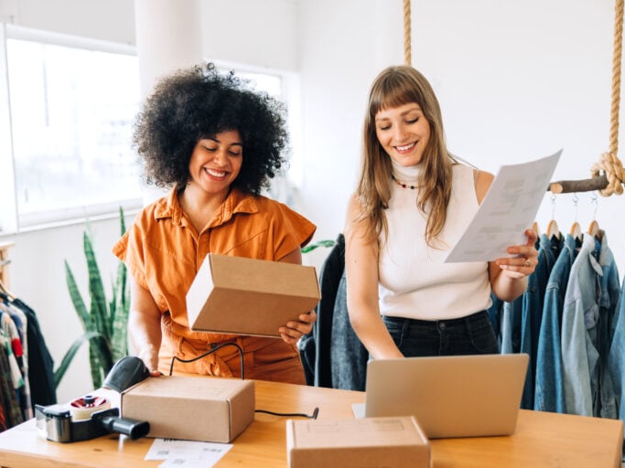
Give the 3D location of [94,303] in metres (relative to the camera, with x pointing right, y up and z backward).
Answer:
(-0.99, -0.32, -3.16)

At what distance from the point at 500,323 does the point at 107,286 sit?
2.41 meters

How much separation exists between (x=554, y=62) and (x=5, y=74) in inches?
118

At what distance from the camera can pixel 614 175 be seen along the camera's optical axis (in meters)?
2.06

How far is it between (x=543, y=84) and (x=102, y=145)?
264 centimetres

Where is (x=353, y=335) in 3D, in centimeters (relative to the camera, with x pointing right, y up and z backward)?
(14, -34, -232)

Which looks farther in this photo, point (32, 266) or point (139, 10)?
point (32, 266)

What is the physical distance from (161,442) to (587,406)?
143cm

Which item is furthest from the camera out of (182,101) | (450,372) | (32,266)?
(32,266)

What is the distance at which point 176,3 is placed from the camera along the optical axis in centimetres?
273

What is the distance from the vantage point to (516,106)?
4306 millimetres

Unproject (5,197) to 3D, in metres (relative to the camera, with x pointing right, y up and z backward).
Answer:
(-1.46, 0.17, -3.29)

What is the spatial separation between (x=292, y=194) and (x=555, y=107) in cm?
223

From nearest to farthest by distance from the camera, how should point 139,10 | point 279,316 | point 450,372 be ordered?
point 450,372, point 279,316, point 139,10

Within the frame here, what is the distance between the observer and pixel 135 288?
6.36 ft

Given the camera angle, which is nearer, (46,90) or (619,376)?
(619,376)

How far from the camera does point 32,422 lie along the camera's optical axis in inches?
61.4

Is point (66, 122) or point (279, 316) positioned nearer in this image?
point (279, 316)

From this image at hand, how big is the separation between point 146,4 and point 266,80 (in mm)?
2940

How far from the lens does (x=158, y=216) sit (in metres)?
1.94

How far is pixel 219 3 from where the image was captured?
4689mm

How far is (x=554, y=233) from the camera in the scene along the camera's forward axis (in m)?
2.47

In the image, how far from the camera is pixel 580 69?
403 cm
